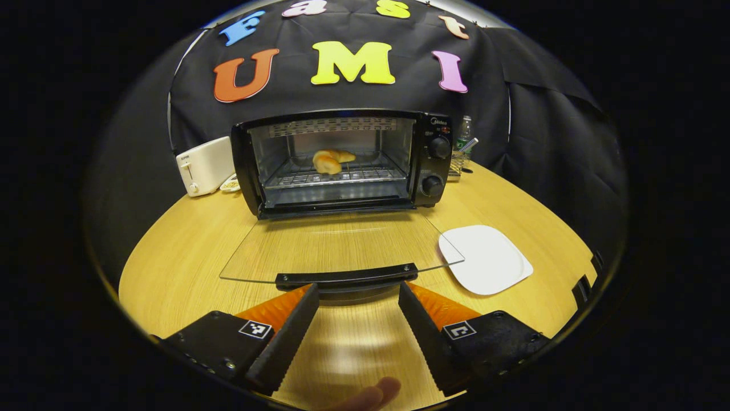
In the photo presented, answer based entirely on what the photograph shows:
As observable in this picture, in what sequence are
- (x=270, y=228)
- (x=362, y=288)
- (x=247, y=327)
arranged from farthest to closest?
1. (x=270, y=228)
2. (x=362, y=288)
3. (x=247, y=327)

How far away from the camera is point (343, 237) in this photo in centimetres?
26.8

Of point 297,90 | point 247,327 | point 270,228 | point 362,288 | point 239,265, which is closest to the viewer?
point 247,327

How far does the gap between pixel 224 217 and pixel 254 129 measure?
0.753ft

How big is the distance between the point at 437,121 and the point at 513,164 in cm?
93.1

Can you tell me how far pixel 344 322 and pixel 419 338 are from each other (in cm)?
9.1

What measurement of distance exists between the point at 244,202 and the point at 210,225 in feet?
0.350

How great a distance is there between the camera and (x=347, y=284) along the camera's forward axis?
6.17 inches

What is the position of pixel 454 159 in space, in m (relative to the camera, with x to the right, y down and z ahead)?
(0.253, -0.157, 0.435)

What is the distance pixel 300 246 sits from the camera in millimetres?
251

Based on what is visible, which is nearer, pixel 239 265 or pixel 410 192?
pixel 239 265

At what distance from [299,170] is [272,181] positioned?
0.116 m

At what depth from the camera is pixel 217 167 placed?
42.0 cm

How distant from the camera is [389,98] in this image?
605 millimetres

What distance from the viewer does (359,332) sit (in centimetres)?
13.9

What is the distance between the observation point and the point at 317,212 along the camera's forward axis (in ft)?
0.964

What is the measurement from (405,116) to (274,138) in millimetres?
250

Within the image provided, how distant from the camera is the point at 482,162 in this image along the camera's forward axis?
2.682 ft

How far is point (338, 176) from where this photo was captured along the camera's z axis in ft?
1.052

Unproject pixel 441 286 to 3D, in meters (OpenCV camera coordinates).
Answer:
(0.094, 0.102, 0.183)

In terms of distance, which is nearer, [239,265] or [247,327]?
[247,327]

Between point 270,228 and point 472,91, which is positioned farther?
point 472,91

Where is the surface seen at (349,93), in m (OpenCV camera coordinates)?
(-0.049, -0.515, 0.575)
